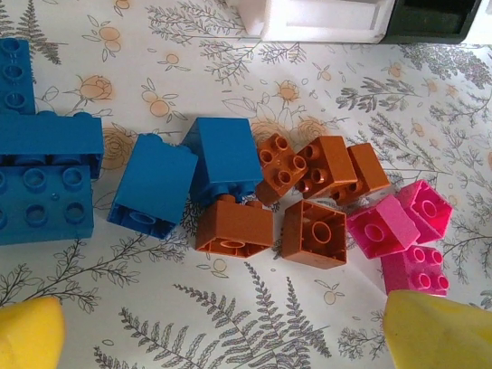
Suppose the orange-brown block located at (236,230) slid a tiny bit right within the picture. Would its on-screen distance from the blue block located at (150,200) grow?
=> yes
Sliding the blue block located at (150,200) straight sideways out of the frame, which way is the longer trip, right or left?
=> right
